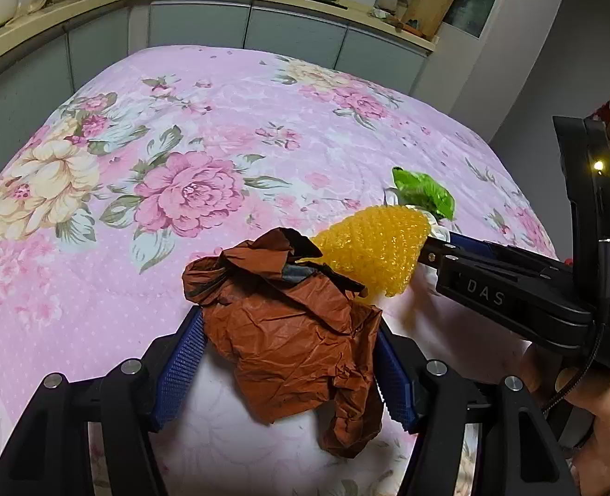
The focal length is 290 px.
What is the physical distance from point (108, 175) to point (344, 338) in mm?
186

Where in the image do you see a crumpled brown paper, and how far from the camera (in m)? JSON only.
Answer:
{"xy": [291, 341], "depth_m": 0.095}

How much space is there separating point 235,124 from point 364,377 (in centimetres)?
22.7

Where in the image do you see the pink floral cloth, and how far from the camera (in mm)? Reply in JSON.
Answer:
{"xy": [95, 294], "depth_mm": 119}

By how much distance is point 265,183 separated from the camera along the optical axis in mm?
202

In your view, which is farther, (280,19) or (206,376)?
(280,19)

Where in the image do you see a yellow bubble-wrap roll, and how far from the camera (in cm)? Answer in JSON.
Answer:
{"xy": [370, 252], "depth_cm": 12.5}

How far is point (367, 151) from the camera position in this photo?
0.890 ft

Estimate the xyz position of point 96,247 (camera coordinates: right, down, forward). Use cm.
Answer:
(-12.0, 0.0, 13.4)

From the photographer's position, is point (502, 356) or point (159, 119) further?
point (159, 119)

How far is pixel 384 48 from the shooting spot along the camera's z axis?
90.1 centimetres

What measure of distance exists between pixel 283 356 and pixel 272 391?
0.57 inches

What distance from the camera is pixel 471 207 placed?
10.82 inches

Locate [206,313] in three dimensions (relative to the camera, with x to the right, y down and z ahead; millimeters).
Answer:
(-37, 25, 102)

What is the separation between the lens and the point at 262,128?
0.796 ft

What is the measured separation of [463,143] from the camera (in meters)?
0.375

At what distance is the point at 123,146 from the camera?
0.183m

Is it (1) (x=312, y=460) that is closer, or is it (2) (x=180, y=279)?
(1) (x=312, y=460)

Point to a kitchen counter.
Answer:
(49, 20)

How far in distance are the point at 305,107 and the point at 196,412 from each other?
298 mm

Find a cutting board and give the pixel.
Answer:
[435, 1]

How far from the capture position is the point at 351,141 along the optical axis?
0.896 feet
